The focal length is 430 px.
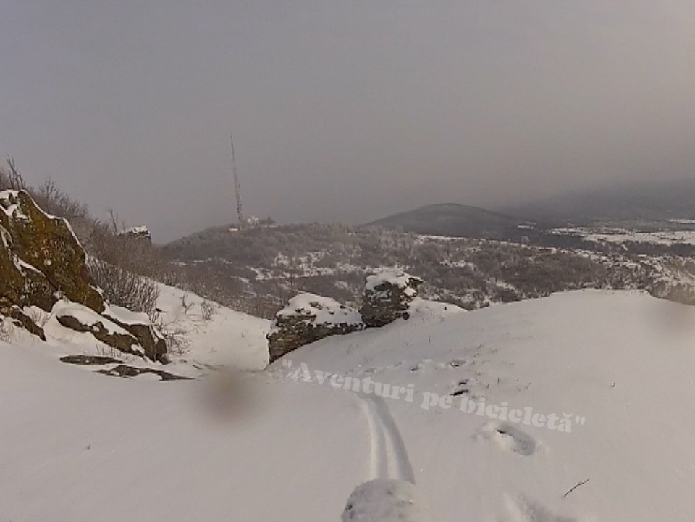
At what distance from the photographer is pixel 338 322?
16575 millimetres

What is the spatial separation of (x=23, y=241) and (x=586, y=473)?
1166 cm

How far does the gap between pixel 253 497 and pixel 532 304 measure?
10.3 m

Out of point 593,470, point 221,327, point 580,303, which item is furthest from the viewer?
point 221,327

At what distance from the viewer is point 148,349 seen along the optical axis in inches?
468

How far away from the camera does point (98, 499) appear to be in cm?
337

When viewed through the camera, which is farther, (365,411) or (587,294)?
(587,294)

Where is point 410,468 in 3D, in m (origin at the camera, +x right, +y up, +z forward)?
(0.66, -2.13, 4.43)

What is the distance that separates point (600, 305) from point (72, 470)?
11397mm

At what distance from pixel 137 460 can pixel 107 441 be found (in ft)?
1.64

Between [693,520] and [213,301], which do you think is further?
[213,301]

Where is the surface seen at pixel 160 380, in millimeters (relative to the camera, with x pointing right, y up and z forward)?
(-3294, -2106, 7716)

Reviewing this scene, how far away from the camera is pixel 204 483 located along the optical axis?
3.76 m

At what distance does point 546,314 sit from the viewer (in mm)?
10553

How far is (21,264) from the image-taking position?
9.49 metres

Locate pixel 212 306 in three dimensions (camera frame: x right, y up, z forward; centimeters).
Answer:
(-790, -267, 2559)

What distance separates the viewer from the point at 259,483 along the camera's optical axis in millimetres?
3859

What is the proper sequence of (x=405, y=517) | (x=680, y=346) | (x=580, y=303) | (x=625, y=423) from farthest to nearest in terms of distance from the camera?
(x=580, y=303), (x=680, y=346), (x=625, y=423), (x=405, y=517)

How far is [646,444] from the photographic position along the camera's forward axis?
4.67m

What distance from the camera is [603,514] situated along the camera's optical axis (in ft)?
11.8

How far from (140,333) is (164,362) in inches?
41.2

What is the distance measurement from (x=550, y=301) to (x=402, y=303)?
18.2 ft

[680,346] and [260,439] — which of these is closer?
[260,439]
